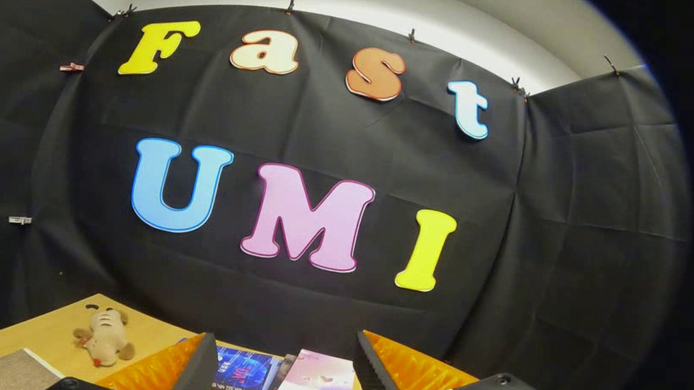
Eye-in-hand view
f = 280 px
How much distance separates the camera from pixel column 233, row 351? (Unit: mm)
570 millimeters.
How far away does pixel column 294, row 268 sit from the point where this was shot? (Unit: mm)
821 millimeters.
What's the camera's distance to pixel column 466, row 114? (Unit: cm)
103.5 centimeters.
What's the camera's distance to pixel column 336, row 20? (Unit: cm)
97.0 centimeters.
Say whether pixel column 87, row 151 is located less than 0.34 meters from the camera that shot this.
Nope.
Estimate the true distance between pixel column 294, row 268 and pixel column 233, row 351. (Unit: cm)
34.4 centimeters.
